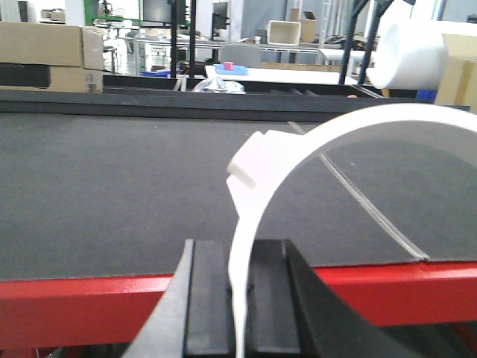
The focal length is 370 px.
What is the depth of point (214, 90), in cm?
193.4
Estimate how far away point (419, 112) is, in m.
0.13
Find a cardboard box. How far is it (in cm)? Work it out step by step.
Pixel: (40, 44)
Edges: (50, 64), (52, 26)
Size in pixels = √((52 − 50)² + (64 − 26)²) = 38 px
Actual size ≈ 11.8 cm
Depth = focal length × actual size / size in pixels = 370 × 11.8 / 38 = 114.9 cm
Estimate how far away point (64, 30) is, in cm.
115.1
